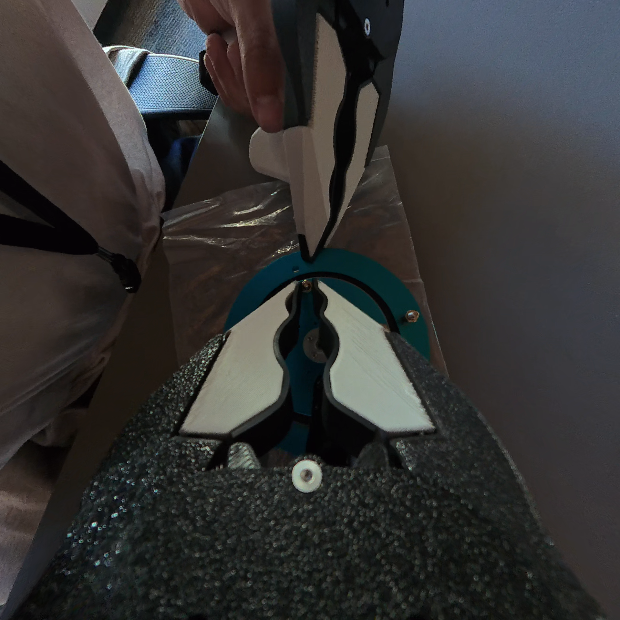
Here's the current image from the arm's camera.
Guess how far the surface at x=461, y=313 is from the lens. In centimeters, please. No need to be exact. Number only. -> 17
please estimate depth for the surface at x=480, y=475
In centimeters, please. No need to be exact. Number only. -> 6
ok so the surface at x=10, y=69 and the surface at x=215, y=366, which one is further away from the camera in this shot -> surface at x=10, y=69
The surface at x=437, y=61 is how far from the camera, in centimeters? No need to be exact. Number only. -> 20
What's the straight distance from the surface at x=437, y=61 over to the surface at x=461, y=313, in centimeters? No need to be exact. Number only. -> 19
